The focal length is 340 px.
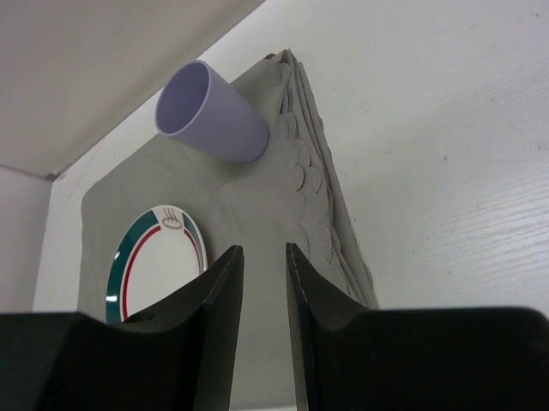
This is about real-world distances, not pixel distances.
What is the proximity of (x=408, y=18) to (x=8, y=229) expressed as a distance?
886 millimetres

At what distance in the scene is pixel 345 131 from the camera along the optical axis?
0.327 metres

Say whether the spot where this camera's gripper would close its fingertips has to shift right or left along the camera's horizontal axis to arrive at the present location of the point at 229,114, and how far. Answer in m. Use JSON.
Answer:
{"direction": "left", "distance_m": 0.038}

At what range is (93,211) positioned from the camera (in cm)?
55.1

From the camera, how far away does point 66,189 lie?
2.441 feet

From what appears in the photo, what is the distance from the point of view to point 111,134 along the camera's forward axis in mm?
669

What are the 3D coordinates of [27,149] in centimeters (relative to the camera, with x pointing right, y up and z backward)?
(-54.4, 12.9, -73.5)

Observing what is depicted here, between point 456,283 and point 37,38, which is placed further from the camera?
point 37,38

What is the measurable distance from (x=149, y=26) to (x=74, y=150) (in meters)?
0.385

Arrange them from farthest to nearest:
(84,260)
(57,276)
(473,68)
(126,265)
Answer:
(57,276) → (84,260) → (126,265) → (473,68)

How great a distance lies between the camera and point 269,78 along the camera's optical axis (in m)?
0.376

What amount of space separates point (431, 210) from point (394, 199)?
0.101ft

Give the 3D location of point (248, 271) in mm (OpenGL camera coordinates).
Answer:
(-28, -64, -344)

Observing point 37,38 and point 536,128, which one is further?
point 37,38

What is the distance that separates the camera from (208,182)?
41.1cm

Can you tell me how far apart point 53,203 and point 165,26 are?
50.8 cm

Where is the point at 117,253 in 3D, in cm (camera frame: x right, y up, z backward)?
(-22.3, -6.3, -47.3)

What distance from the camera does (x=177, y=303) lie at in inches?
3.29

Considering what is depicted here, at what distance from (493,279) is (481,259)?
1.5cm

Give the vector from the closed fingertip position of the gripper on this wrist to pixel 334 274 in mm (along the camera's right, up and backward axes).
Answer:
(49, -31, -106)

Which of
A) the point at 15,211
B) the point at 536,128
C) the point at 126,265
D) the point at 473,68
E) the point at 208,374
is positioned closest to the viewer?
the point at 208,374

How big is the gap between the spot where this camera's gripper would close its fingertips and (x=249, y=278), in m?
0.201

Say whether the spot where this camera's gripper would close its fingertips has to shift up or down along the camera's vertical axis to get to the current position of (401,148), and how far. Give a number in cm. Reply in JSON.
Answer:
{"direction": "up", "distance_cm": 7.0}

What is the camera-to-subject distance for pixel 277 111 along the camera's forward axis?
0.366 m

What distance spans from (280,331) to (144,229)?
0.253 meters

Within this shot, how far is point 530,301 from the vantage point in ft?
0.688

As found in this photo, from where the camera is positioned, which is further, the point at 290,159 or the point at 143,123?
the point at 143,123
